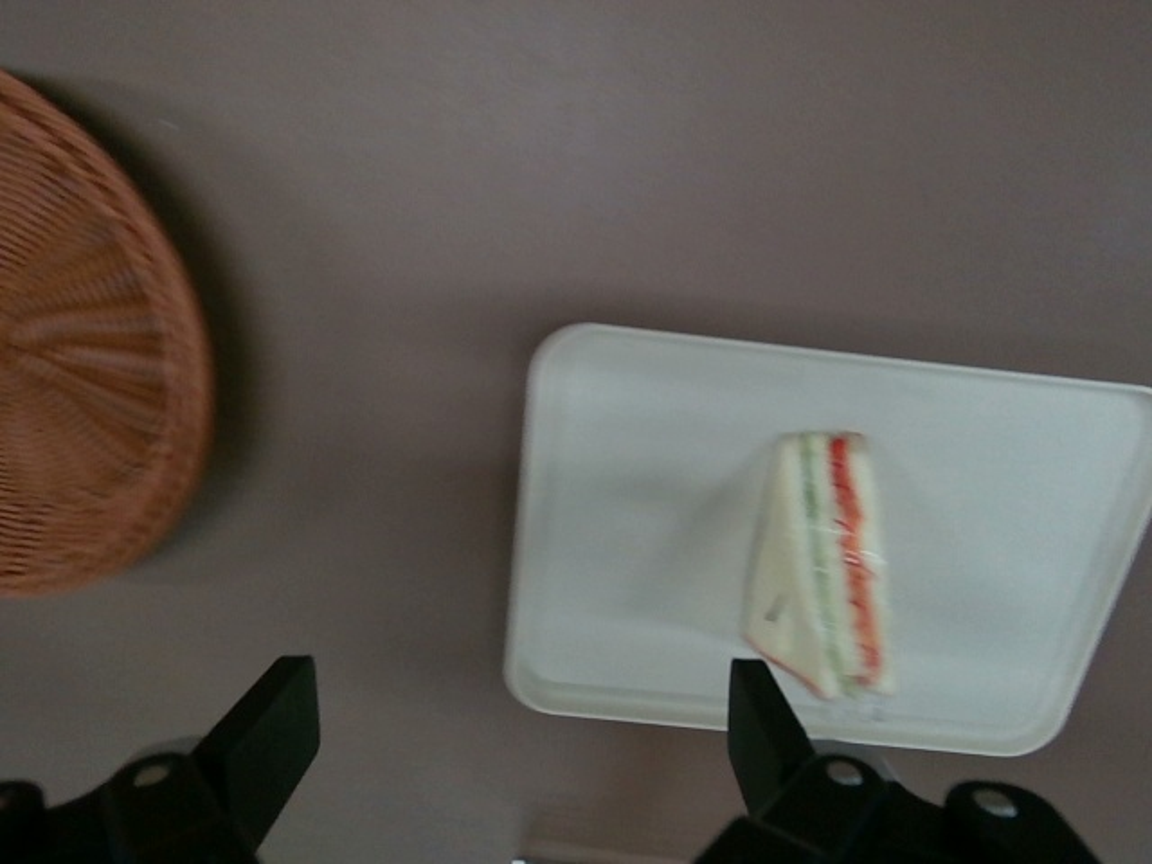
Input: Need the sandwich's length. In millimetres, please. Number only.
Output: 148
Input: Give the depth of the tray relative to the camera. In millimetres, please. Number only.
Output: 423
